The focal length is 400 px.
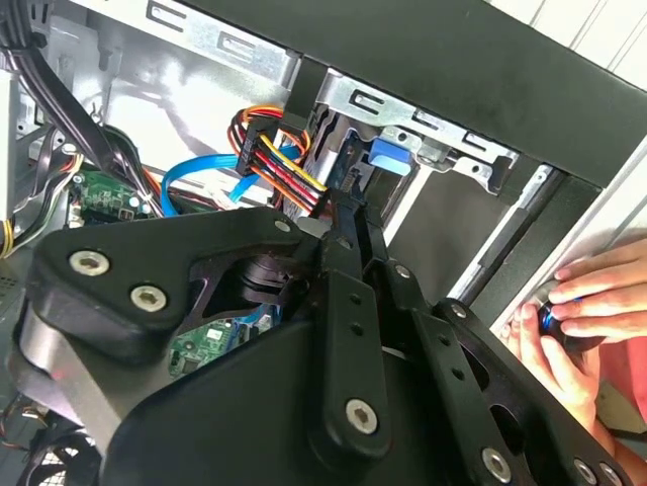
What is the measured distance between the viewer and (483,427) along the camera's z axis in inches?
2.80

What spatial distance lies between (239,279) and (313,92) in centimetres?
7.1

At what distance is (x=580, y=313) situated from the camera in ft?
1.24

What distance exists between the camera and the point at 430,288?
239 mm

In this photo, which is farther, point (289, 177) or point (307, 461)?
point (289, 177)

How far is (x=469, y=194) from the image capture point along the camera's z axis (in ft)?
0.75

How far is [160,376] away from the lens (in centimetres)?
6.9

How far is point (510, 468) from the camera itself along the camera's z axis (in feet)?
0.21

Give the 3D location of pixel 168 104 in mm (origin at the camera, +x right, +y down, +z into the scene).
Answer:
(-114, -101, 297)

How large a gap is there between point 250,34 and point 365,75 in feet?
0.13

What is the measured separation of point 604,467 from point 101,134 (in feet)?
0.72

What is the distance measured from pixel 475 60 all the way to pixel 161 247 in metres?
0.12

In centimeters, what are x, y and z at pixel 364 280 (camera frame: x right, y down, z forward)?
(1.4, 1.3, 13.0)

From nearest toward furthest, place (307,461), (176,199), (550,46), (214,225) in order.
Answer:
(307,461)
(214,225)
(550,46)
(176,199)

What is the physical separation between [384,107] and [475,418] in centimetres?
10.6

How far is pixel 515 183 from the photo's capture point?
0.16 metres

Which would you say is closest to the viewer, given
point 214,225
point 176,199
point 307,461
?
point 307,461

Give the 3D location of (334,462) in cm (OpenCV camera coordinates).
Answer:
(0.2, 3.3, 5.9)

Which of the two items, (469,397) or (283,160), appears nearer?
(469,397)

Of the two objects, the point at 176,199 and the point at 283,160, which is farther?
the point at 176,199

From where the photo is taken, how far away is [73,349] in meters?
0.07

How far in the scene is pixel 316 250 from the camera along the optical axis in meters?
0.12

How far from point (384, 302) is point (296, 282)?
1.02 inches
